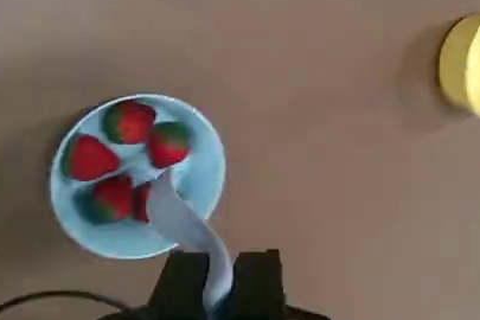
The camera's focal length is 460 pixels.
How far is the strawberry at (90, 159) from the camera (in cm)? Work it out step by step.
Actual span ≈ 3.0 cm
Edges: (82, 181), (99, 140)
Span in pixels = √((99 − 82)² + (181 − 140)²) = 44 px
Distance = focal length × actual span ÷ span in pixels = 460 × 3.0 ÷ 44 = 31.4 cm
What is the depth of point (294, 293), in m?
0.47
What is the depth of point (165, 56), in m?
0.35
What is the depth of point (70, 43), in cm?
31.8
